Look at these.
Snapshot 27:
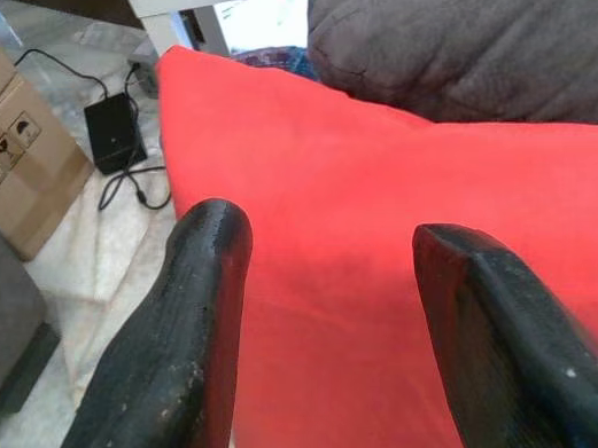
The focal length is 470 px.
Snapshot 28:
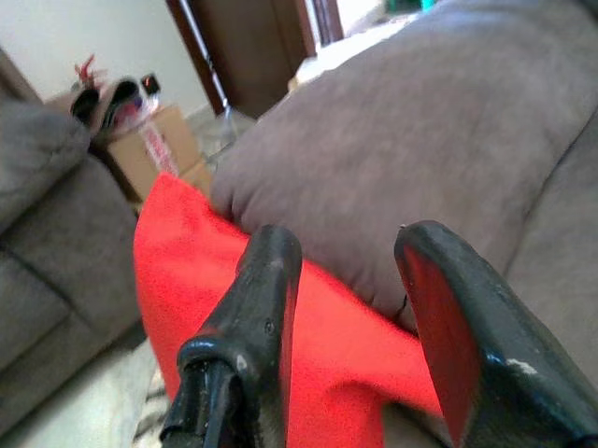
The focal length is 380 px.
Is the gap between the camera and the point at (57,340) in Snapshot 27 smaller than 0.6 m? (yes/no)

No

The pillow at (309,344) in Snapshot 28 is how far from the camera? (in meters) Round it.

Measured from the camera, the pillow at (309,344) in Snapshot 28 is 0.22 m away.

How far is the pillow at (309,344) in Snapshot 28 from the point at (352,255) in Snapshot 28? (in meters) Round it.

Going straight from the pillow at (309,344) in Snapshot 28 to the point at (352,255) in Snapshot 28 covers 0.08 m.

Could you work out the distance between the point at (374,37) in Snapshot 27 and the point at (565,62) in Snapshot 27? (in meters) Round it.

A straight line from the point at (374,37) in Snapshot 27 to the point at (565,62) in Snapshot 27 would be 0.08 m long.

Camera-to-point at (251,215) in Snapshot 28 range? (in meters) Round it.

The camera is separated from the point at (251,215) in Snapshot 28 by 0.32 m.

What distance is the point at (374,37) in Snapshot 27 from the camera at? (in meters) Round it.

The distance from the camera to the point at (374,37) in Snapshot 27 is 0.21 m.

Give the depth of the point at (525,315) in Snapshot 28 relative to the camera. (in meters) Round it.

Relative to the camera, the point at (525,315) in Snapshot 28 sits at a depth of 0.06 m.

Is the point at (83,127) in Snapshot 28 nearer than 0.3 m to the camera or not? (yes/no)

No

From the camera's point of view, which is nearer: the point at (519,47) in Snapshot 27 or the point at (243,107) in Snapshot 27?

In the depth comparison of the point at (519,47) in Snapshot 27 and the point at (243,107) in Snapshot 27, the closer one is the point at (519,47) in Snapshot 27.

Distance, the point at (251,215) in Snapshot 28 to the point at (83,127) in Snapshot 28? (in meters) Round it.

As the crow flies, the point at (251,215) in Snapshot 28 to the point at (83,127) in Snapshot 28 is 0.63 m.

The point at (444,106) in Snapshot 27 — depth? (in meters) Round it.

The point at (444,106) in Snapshot 27 sits 0.22 m from the camera.

